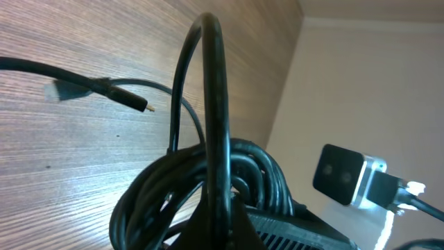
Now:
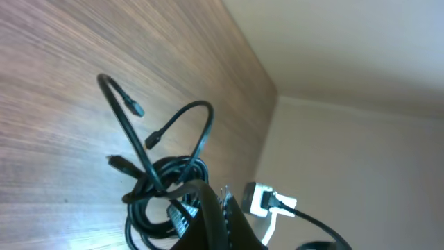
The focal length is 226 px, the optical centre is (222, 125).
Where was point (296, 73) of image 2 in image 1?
out of view
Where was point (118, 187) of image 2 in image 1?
[117, 143]
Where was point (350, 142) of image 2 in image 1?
[393, 69]
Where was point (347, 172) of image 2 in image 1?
[387, 105]
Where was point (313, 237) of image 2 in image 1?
hidden
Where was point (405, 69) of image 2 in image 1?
out of view
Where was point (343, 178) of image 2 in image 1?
[381, 111]
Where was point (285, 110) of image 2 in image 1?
[311, 34]
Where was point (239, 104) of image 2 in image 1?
[257, 28]
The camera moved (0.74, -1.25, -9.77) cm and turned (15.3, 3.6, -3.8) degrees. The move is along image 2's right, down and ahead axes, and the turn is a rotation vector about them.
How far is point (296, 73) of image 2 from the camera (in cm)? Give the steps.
In image 1: out of view, so can't triangulate
Depth ~ 73.9 cm
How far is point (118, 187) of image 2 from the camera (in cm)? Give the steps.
In image 1: (117, 143)
Lens distortion: small
With the camera's turn undone = (117, 143) rotated by (-15.3, -3.6, 3.8) degrees = (89, 200)
Parallax in x = 89 - 118 = -29 px
Pixels from centre = 89 - 222 = -133 px
Depth = (focal length * move right - pixels from centre * move ahead) / parallax = (226 * 0.74 - (-133) * (-9.77)) / (-29) = (167.24 - 1299.41) / (-29) = -1132.17 / (-29) = 39.0 cm
